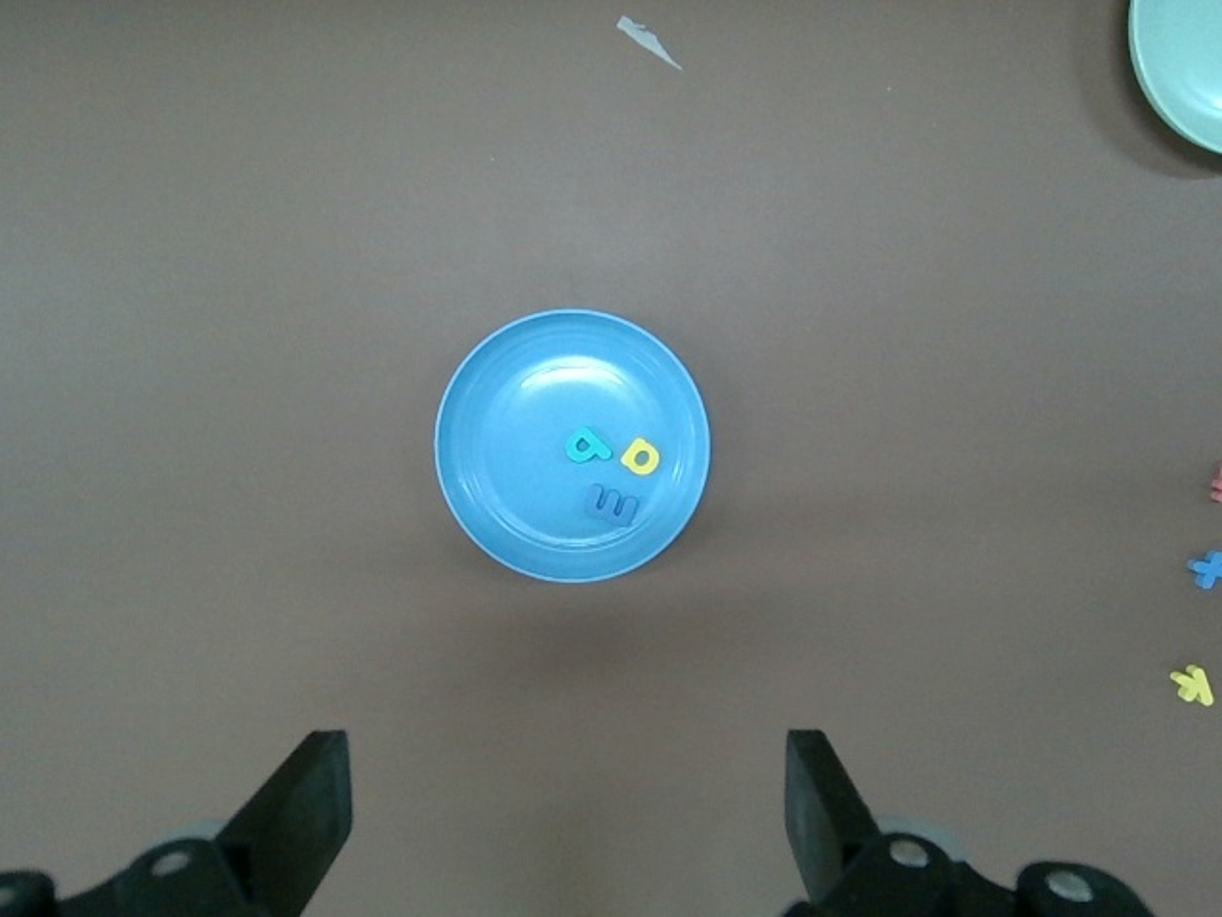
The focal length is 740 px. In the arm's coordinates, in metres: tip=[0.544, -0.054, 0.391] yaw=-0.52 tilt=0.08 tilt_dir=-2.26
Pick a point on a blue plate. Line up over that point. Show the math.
Blue plate: at (575, 447)
Where the gripper would land: (610, 463)
Offset right in the image ~ -0.025 m
Offset up in the image ~ 0.013 m
Image right, in the arm's axes = (cos(yaw), sin(yaw)) = (cos(-0.52), sin(-0.52)) = (0.868, -0.497)
Image up, in the arm's axes = (-sin(yaw), cos(yaw)) = (0.497, 0.868)
Move = offset right * image right + offset up * image up = -0.025 * (0.868, -0.497) + 0.013 * (0.497, 0.868) = (-0.015, 0.024) m
Goal = tip + move = (0.544, -0.054) + (-0.015, 0.024) = (0.529, -0.030) m
Distance to move = sqrt((-0.015)**2 + 0.024**2) = 0.028 m
Lined up already (within 0.02 m)? 0.028 >= 0.02, so no
